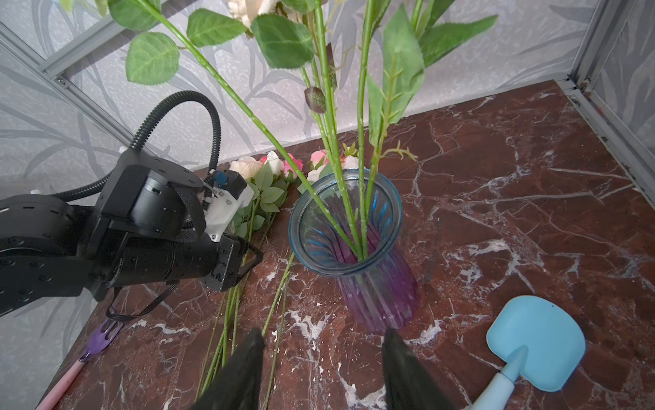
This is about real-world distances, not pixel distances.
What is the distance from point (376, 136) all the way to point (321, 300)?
0.301 metres

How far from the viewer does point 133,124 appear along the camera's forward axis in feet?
2.452

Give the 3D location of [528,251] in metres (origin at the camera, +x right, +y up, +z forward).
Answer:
(0.293, -0.059, 0.322)

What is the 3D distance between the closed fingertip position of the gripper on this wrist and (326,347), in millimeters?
300

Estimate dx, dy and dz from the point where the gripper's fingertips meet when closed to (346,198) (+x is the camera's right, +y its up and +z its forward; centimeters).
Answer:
(2.7, 5.8, 12.5)

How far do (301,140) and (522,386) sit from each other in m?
0.652

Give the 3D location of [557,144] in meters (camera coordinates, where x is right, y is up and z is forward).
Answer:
(0.400, 0.098, 0.385)

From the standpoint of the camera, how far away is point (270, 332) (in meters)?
0.400

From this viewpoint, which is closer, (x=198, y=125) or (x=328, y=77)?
(x=328, y=77)

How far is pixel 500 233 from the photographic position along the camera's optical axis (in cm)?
34.7

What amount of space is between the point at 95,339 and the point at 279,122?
683 mm

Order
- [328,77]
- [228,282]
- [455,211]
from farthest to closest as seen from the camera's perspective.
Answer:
[455,211], [228,282], [328,77]

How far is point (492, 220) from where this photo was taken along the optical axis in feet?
1.183

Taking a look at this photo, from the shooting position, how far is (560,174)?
359 millimetres

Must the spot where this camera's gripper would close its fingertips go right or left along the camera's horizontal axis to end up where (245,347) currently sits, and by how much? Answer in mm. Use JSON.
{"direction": "left", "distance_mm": 25}

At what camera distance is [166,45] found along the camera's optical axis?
179mm

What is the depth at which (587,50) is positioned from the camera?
1.409ft

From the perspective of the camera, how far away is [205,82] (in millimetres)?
612

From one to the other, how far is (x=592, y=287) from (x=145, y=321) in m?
0.785

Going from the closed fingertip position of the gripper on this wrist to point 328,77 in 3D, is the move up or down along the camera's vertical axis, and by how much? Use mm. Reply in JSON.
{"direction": "up", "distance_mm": 142}

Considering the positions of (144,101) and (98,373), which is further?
(144,101)

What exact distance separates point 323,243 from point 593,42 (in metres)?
0.616

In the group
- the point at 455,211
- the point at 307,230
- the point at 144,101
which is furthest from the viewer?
the point at 144,101

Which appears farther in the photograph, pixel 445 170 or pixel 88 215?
pixel 445 170

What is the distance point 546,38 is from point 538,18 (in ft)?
0.145

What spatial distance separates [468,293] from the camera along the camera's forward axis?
0.322 m

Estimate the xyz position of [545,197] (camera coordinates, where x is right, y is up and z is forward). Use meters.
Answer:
(0.345, 0.013, 0.350)
